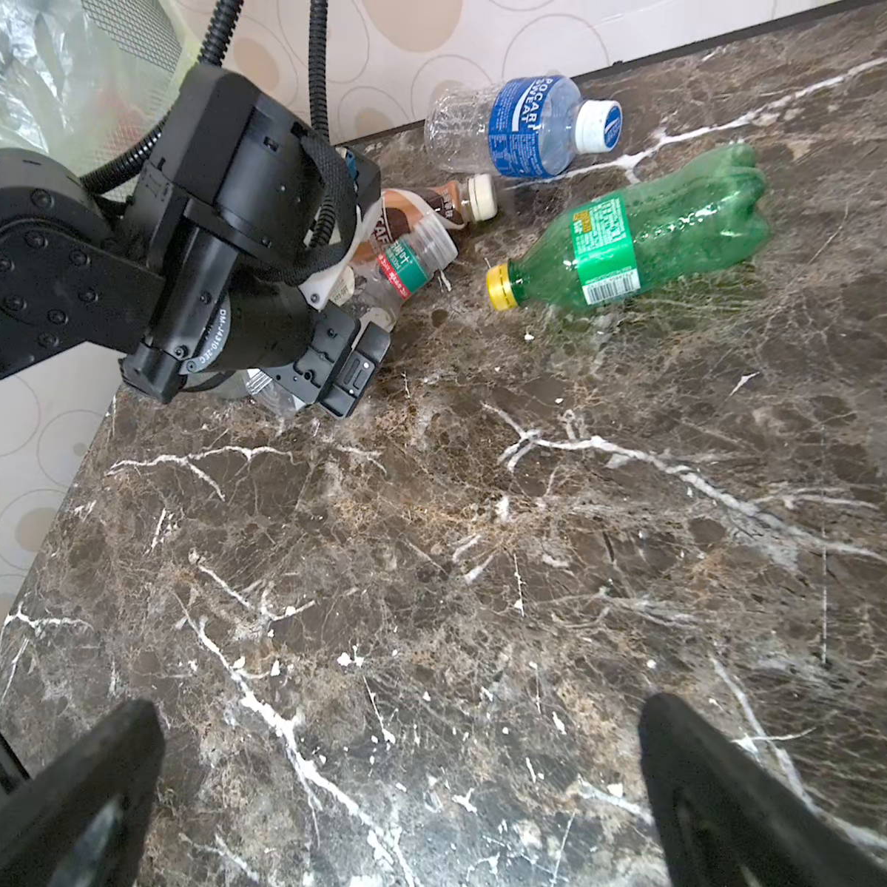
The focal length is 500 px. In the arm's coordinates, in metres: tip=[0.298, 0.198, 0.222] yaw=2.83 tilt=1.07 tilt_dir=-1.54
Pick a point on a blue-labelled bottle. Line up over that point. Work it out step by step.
Blue-labelled bottle: pixel (528, 126)
Spot straight below the gripper: (607, 728)
Gap right in the image: about 0.028 m (as if seen from straight overhead; perspective puts the point's pixel left of the landing spot)
Gap up in the image: about 0.365 m
Image right, in the arm's axes = (cos(yaw), sin(yaw)) = (cos(2.83), sin(2.83)) = (-0.952, 0.307)
Image up, in the arm's axes = (-sin(yaw), cos(yaw)) = (-0.307, -0.952)
Move = gap right * image right + gap up * image up = 0.028 * (-0.952, 0.307) + 0.365 * (-0.307, -0.952) = (-0.139, -0.339) m
Goal = tip + move = (0.298, 0.198) + (-0.139, -0.339) = (0.159, -0.141) m
Distance to move = sqrt((-0.139)^2 + (-0.339)^2) = 0.366 m
Lined up before the move (within 0.02 m)? 0.366 >= 0.02, so no
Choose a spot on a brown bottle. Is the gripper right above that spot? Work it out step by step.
Brown bottle: pixel (447, 200)
Spot straight below the gripper: (607, 728)
Gap right in the image: about -0.047 m
Gap up in the image: about 0.358 m
Image right, in the arm's axes = (cos(yaw), sin(yaw)) = (cos(2.83), sin(2.83)) = (-0.952, 0.307)
Image up, in the arm's axes = (-sin(yaw), cos(yaw)) = (-0.307, -0.952)
Move = gap right * image right + gap up * image up = -0.047 * (-0.952, 0.307) + 0.358 * (-0.307, -0.952) = (-0.065, -0.355) m
Goal = tip + move = (0.298, 0.198) + (-0.065, -0.355) = (0.233, -0.157) m
Distance to move = sqrt((-0.065)^2 + (-0.355)^2) = 0.361 m
Lined up (within 0.02 m)? 0.361 >= 0.02, so no
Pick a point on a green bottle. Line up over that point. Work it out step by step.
Green bottle: pixel (650, 223)
Spot straight below the gripper: (607, 728)
Gap right in the image: about 0.081 m
Gap up in the image: about 0.236 m
Image right, in the arm's axes = (cos(yaw), sin(yaw)) = (cos(2.83), sin(2.83)) = (-0.952, 0.307)
Image up, in the arm's axes = (-sin(yaw), cos(yaw)) = (-0.307, -0.952)
Move = gap right * image right + gap up * image up = 0.081 * (-0.952, 0.307) + 0.236 * (-0.307, -0.952) = (-0.150, -0.200) m
Goal = tip + move = (0.298, 0.198) + (-0.150, -0.200) = (0.148, -0.002) m
Distance to move = sqrt((-0.150)^2 + (-0.200)^2) = 0.250 m
Lined up before the move (within 0.02 m)? 0.250 >= 0.02, so no
